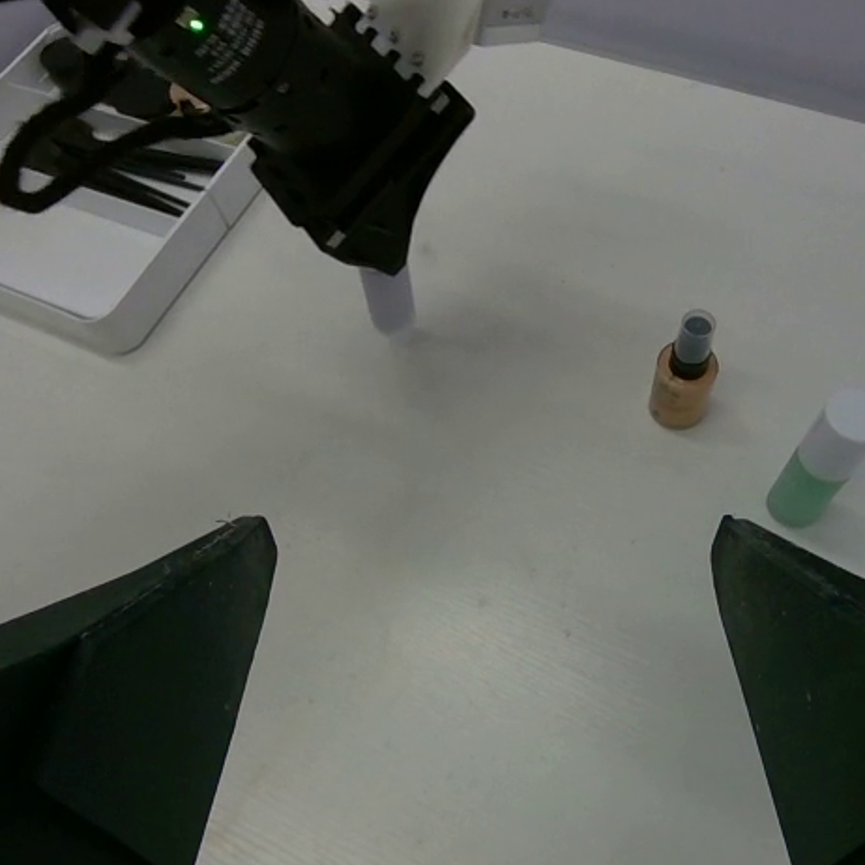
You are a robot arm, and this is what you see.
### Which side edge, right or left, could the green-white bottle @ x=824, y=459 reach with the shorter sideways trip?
right

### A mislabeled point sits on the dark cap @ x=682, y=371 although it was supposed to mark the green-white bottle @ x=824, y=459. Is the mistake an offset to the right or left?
left

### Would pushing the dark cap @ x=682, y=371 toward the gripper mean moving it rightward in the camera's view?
no

